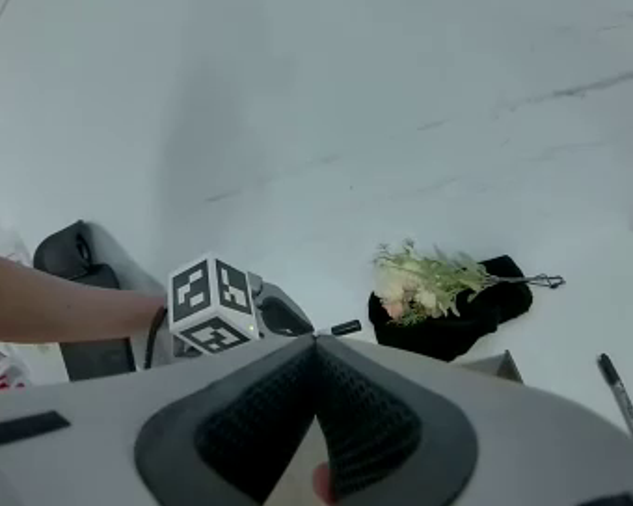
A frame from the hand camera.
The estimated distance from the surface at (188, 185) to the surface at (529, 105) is 73.2 cm.
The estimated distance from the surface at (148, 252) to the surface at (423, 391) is 85.9 cm.
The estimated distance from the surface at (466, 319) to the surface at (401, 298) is 11.1 cm.
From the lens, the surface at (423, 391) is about 7.3 cm away.
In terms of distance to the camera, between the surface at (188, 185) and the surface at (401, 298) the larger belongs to the surface at (188, 185).
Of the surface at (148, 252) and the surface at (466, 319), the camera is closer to the surface at (466, 319).
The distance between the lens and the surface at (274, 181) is 55.8 cm.
